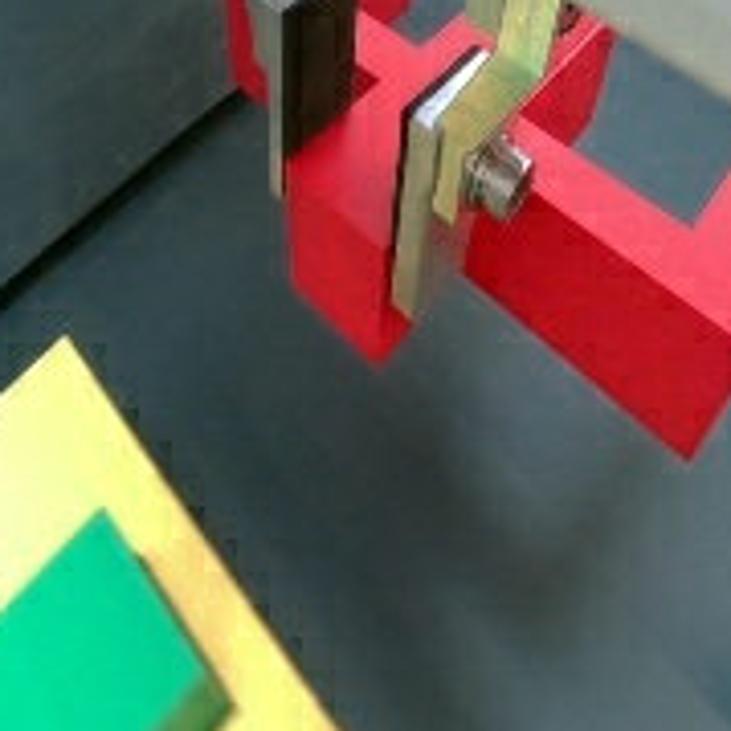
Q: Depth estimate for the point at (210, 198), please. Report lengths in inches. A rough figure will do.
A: 11 in
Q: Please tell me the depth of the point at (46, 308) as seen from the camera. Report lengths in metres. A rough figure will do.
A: 0.26 m
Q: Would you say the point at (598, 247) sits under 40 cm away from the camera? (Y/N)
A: Y
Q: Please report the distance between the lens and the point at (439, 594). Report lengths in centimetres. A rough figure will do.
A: 21 cm
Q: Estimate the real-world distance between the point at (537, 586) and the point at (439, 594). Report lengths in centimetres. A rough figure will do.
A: 3 cm
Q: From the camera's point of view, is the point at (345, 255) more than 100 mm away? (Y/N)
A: Y
